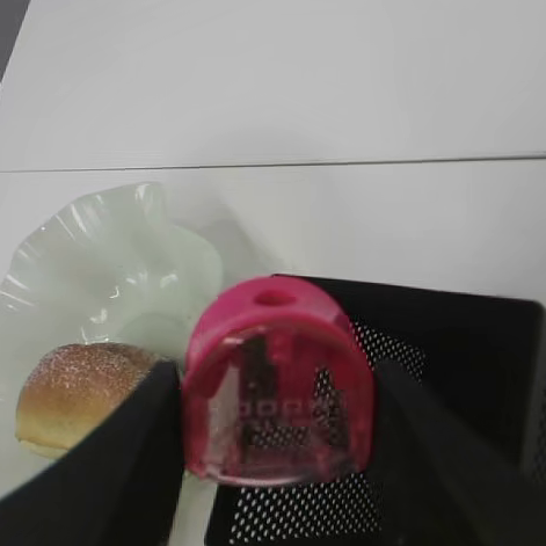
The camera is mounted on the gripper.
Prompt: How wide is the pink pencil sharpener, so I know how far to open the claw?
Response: 35 mm

